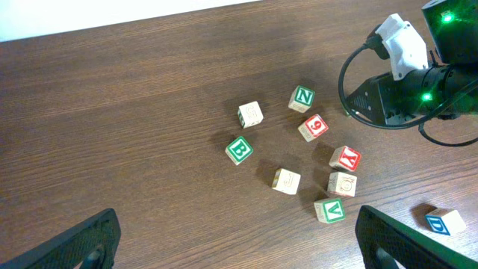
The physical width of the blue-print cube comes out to 5 centimeters.
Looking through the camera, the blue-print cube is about 37 centimeters away.
